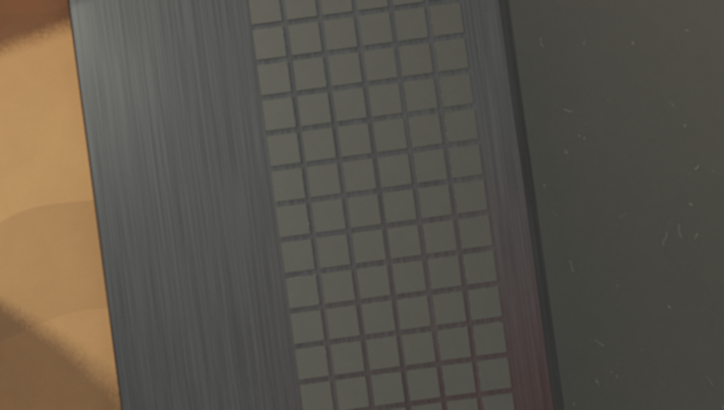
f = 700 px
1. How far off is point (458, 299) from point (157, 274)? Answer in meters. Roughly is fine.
Around 0.16 m
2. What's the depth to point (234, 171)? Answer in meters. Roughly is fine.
Around 0.37 m
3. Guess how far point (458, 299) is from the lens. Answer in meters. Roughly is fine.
Around 0.37 m
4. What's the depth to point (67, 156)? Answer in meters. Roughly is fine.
Around 0.38 m
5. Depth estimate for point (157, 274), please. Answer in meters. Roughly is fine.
Around 0.37 m
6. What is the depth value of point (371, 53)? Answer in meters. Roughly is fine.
Around 0.37 m
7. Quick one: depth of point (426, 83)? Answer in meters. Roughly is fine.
Around 0.37 m
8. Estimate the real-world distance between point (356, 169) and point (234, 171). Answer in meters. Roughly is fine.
Around 0.06 m
